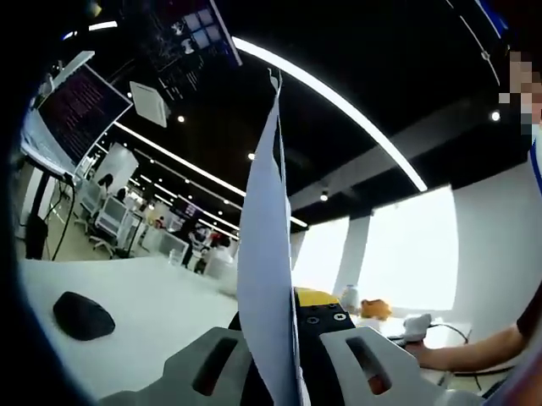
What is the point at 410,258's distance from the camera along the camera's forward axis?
2.17 metres

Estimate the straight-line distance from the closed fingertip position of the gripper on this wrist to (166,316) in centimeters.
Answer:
32.7

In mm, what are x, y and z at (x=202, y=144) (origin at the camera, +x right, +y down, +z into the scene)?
(-1806, -1269, 3361)

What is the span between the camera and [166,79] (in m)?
0.36

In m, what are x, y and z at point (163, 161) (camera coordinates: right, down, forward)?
(-4.006, -1.366, 4.611)

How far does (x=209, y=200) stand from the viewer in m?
5.93

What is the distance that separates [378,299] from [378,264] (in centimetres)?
146.8

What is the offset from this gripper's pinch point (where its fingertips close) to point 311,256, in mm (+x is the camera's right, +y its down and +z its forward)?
(613, 1305, 4255)

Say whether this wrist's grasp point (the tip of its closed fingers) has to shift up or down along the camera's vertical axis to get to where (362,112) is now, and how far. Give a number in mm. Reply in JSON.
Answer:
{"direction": "up", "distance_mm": 978}

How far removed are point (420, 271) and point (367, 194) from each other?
179.8 cm

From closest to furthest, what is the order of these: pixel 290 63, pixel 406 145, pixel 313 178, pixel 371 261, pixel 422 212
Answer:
pixel 290 63 < pixel 406 145 < pixel 422 212 < pixel 371 261 < pixel 313 178

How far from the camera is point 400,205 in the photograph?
280.7cm

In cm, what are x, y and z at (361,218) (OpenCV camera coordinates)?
(157.5, 32.3, 357.0)

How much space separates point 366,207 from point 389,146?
211.8 cm

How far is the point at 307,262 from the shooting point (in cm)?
434.5

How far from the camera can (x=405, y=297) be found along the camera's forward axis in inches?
74.50

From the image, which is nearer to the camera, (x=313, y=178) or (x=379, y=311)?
(x=379, y=311)

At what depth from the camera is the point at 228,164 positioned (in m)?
3.74

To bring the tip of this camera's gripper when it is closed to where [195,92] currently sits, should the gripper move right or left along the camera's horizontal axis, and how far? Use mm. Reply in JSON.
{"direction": "left", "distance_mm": 319}

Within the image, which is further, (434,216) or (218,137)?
(218,137)

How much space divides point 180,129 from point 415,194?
4814mm

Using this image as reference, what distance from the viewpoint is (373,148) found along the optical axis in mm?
2237

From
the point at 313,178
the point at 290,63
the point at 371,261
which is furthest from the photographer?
the point at 313,178

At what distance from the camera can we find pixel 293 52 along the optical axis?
148.0 centimetres

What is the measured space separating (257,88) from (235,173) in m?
2.30

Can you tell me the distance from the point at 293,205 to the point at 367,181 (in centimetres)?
210.0
